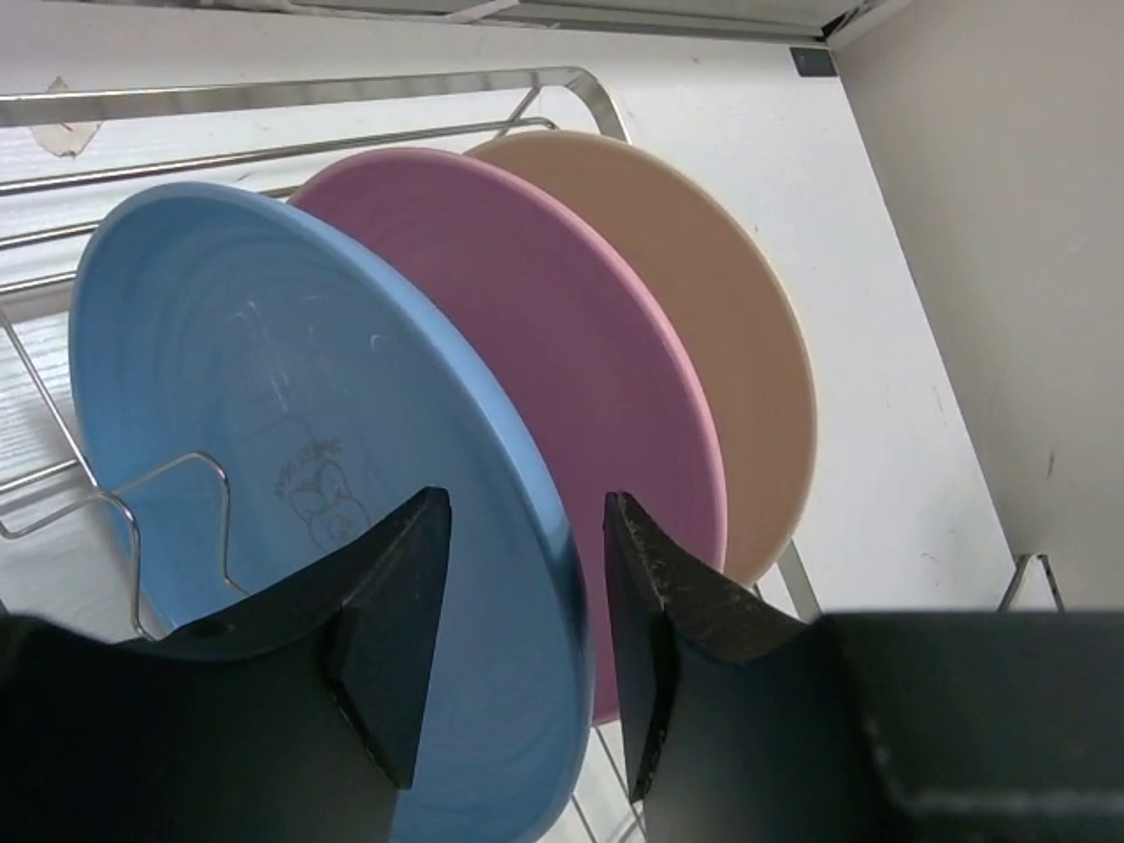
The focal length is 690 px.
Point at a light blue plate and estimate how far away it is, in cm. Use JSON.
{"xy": [243, 334], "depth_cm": 18.9}
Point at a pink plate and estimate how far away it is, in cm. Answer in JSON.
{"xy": [571, 332], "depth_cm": 18.8}
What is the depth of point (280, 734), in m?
0.073
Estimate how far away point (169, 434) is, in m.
0.221
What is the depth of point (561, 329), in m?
0.190
